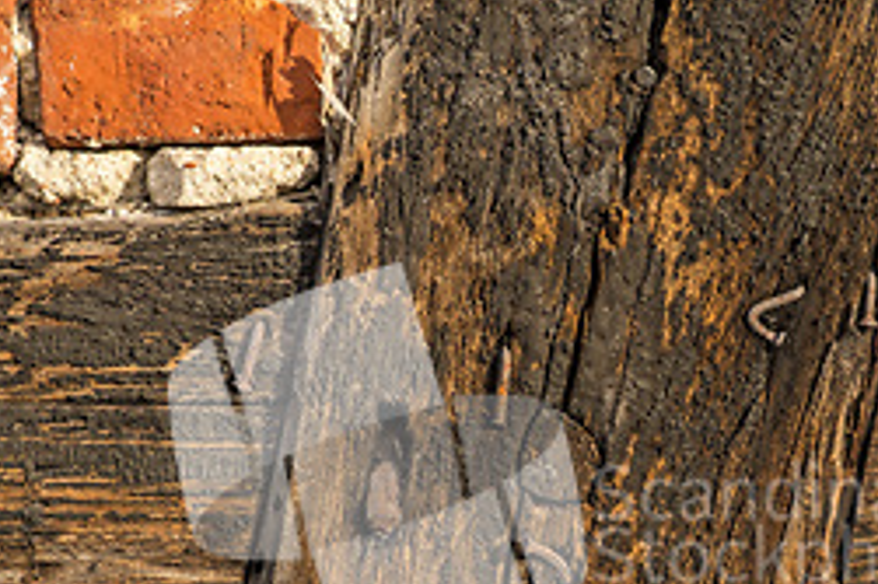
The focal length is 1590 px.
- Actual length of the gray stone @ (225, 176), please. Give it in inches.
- 2.7 inches
